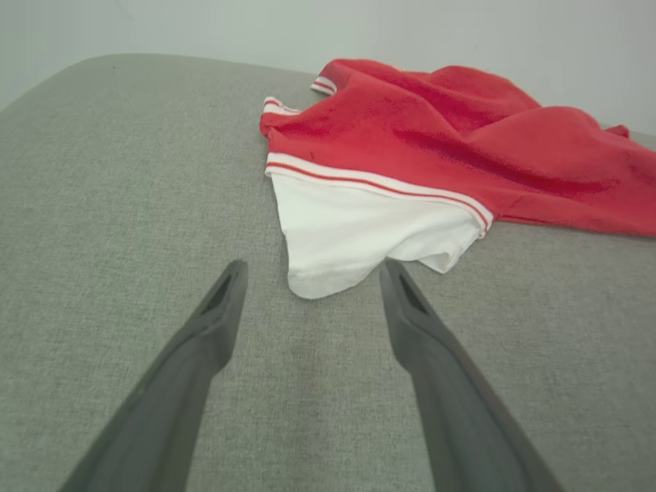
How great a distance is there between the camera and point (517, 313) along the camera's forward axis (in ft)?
0.656

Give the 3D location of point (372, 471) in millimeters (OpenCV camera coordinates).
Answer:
(20, 99, 150)

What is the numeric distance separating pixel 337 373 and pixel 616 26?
695 millimetres

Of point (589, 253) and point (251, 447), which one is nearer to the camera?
point (251, 447)

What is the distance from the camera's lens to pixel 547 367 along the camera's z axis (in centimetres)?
18.6

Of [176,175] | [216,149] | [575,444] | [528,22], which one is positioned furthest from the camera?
[528,22]

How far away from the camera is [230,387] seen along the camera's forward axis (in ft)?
0.508

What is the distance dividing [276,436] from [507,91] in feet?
1.026

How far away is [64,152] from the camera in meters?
0.229

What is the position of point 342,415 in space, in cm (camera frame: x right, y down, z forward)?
(0.6, 7.8, 15.8)

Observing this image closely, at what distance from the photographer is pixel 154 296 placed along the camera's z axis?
17.0cm

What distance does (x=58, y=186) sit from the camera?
0.205m

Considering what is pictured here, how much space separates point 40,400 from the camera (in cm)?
13.9

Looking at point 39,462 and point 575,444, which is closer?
point 39,462

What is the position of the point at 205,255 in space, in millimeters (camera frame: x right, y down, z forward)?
(-69, 6, 187)

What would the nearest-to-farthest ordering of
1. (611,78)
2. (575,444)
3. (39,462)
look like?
(39,462) → (575,444) → (611,78)

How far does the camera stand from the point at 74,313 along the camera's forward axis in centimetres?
15.9

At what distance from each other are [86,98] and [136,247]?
202mm

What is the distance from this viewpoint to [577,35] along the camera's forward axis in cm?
52.2

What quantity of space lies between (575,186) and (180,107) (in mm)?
323

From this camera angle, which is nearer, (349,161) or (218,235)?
(218,235)

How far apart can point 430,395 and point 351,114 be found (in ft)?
0.714

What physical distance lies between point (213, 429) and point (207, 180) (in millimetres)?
150
